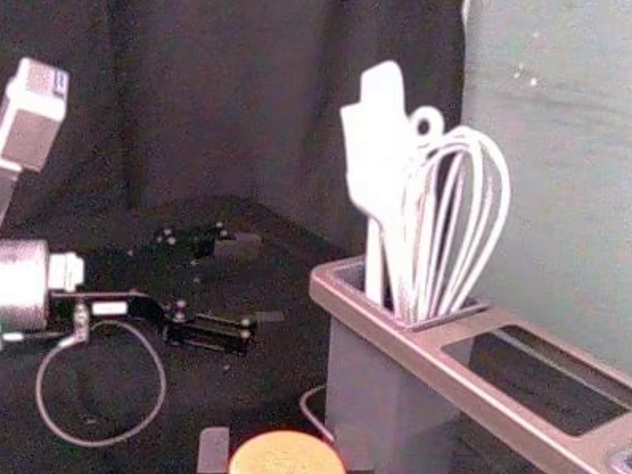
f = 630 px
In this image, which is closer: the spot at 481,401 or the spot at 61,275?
the spot at 481,401
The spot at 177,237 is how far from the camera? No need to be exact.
44 centimetres
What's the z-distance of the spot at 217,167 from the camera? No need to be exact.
89 centimetres
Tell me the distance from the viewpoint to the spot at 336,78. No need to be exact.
90 centimetres
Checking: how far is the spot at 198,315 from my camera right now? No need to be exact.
39 centimetres
